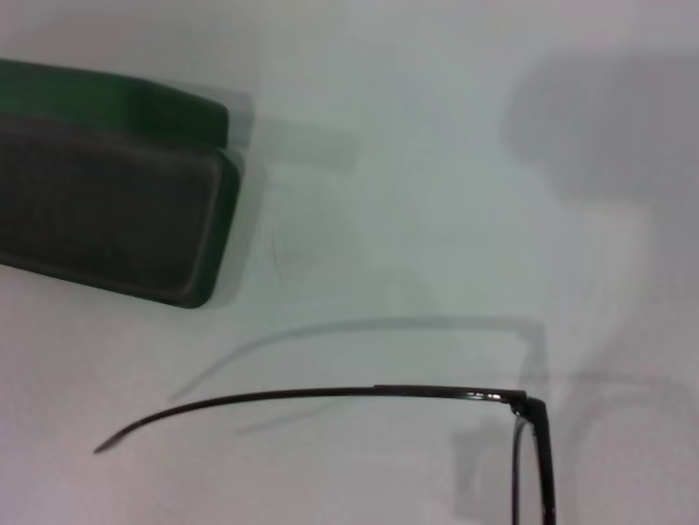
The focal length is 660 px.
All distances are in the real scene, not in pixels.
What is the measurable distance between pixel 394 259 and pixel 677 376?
0.113m

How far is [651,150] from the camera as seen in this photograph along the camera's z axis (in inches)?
9.98

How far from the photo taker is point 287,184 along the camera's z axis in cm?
28.4

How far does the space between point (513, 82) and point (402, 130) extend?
48 millimetres

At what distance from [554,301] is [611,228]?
3.5 cm

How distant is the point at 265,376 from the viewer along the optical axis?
0.275 metres

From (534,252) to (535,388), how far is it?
5.2cm

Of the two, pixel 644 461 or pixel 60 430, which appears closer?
pixel 644 461

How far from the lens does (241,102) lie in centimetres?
29.4

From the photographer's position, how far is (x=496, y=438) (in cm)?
25.1

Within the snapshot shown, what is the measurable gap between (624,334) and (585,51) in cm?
11.1

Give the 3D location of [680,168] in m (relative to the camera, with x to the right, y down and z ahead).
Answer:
(0.121, -0.036, 0.251)

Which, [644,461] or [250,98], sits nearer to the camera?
[644,461]

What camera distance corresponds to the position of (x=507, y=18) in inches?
10.68

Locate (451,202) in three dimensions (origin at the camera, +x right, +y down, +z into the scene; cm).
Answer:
(3.8, -2.5, 26.8)

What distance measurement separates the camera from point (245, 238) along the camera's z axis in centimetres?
28.5

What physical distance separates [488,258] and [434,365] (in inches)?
1.87

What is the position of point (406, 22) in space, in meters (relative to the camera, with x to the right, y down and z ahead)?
(0.021, -0.102, 0.280)

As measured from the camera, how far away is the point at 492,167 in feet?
0.872

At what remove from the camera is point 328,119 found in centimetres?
28.4
